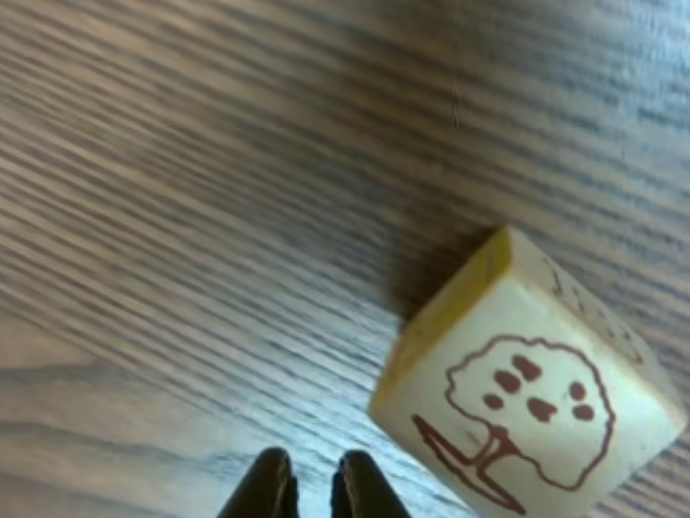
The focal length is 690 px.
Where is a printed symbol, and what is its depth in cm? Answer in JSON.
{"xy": [525, 385], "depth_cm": 9.0}
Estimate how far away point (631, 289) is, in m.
0.111
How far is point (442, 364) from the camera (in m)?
0.094
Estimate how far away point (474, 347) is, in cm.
9.2
